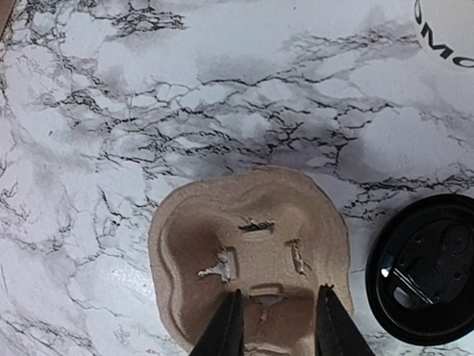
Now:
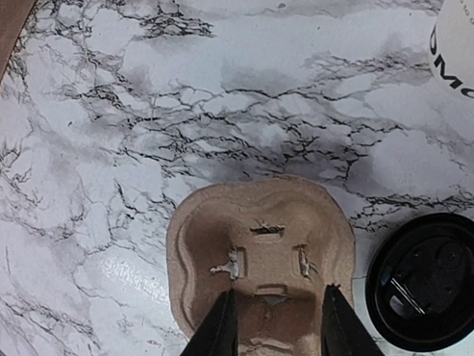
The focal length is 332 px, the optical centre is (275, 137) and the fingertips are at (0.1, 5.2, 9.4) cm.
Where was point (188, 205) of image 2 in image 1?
[167, 206]
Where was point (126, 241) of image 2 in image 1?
[115, 249]
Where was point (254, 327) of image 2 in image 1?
[249, 331]
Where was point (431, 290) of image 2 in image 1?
[437, 278]
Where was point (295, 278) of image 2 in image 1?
[290, 276]
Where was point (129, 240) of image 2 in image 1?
[117, 247]
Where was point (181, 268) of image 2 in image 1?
[166, 274]
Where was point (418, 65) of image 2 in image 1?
[405, 38]
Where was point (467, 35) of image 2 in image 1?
out of view
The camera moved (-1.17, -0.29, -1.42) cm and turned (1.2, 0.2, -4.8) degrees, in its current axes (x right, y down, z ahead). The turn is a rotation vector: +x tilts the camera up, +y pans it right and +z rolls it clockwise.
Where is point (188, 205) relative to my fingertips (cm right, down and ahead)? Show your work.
In image 1: (167, 206)
Lens distortion: too large to triangulate
Estimated depth ~ 17.7 cm
Right of the camera ~ -4.8 cm
Down from the camera ~ 3.7 cm
From the fingertips = (right, down, depth) - fingertips = (-4.8, 3.7, 17.7) - (0.1, 5.2, 9.4) = (-4.9, -1.5, 8.3) cm
Between the fingers? no
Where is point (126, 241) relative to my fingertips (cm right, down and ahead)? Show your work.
In image 1: (115, 249)
Lens distortion: too large to triangulate
Estimated depth ~ 22.3 cm
Right of the camera ~ -11.1 cm
Down from the camera ~ 7.8 cm
From the fingertips = (right, down, depth) - fingertips = (-11.1, 7.8, 22.3) - (0.1, 5.2, 9.4) = (-11.2, 2.6, 12.9) cm
Between the fingers? no
